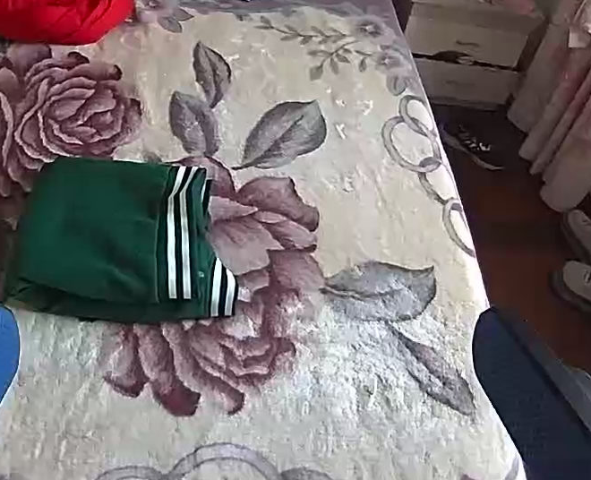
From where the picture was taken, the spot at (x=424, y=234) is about 114.3 cm away.
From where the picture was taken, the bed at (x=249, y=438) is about 83.1 cm away.
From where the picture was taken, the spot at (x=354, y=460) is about 83.1 cm away.
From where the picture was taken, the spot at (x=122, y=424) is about 80.5 cm away.
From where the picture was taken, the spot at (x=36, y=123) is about 114.6 cm away.
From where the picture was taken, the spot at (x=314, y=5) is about 161.9 cm away.
